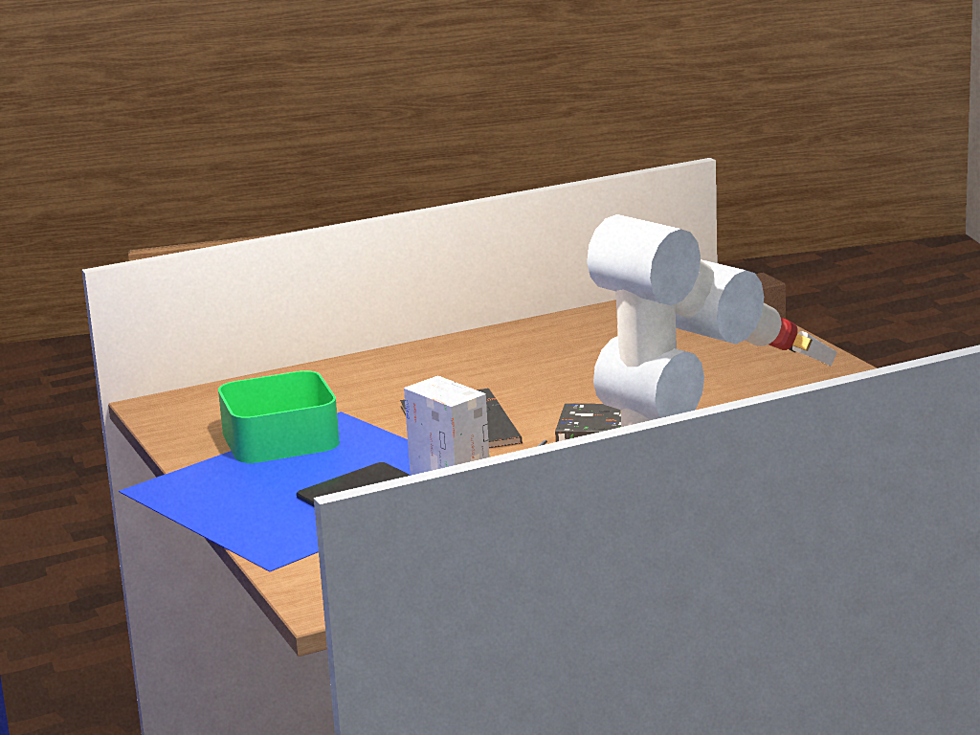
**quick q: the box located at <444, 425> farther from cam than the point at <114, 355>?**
nope

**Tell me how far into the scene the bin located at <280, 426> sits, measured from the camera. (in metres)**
3.01

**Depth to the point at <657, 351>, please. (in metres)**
2.65

